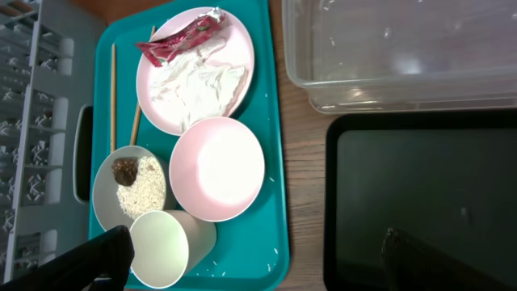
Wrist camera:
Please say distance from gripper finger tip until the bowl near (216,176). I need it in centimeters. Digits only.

24.7

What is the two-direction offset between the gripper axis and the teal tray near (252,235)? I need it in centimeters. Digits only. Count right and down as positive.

(-0.6, 16.4)

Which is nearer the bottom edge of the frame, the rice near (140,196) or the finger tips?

The finger tips

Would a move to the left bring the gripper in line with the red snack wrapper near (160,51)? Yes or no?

Yes

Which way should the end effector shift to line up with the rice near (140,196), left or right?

left

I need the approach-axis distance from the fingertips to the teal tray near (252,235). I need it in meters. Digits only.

0.174

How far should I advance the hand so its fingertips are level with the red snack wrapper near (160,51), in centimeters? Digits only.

32.2

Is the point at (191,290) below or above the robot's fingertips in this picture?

Below

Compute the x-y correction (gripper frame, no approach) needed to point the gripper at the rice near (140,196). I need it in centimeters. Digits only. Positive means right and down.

(-16.2, 14.6)

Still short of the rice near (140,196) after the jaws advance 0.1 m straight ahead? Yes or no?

Yes

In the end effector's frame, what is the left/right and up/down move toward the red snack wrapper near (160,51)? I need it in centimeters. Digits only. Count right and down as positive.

(-13.9, -3.7)

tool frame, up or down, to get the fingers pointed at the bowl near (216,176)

down

